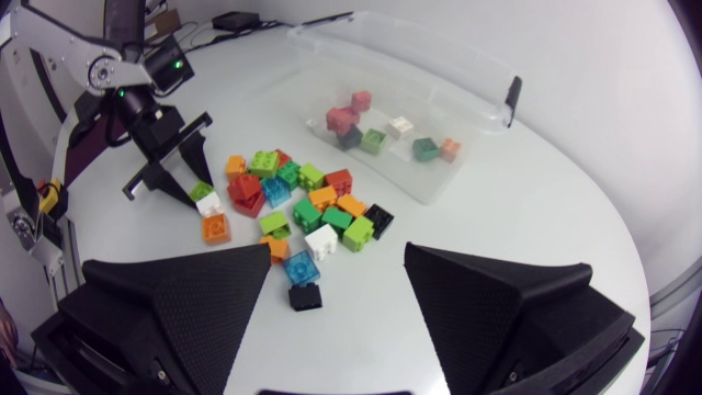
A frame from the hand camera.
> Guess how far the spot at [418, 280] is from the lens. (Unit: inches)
Approximately 3.6 in.
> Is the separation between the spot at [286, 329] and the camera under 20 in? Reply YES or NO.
YES.
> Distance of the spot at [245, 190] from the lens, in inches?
Around 11.3 in.
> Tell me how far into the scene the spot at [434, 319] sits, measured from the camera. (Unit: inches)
Roughly 3.0 in from the viewpoint.
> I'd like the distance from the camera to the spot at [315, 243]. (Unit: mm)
The camera is 264 mm from the spot at [315, 243].
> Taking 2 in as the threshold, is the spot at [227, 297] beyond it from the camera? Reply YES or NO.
YES.
